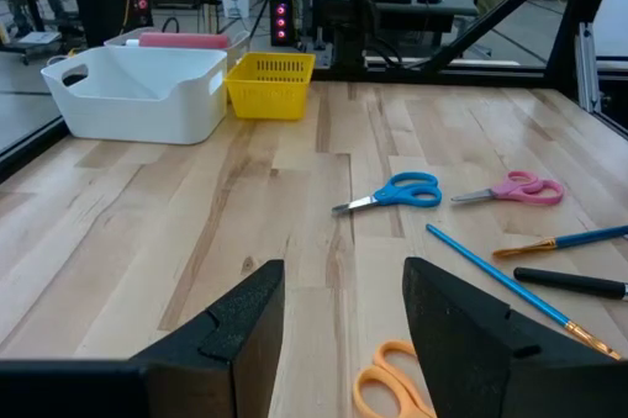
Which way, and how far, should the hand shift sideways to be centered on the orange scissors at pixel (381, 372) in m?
0.032 right
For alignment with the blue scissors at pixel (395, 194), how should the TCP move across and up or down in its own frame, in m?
0.073 right and 0.068 down
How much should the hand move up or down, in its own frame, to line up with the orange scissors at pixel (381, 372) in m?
0.116 down
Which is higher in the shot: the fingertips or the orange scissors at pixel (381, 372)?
the fingertips
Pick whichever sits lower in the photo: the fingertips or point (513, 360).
point (513, 360)
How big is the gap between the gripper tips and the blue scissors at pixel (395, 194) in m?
0.293
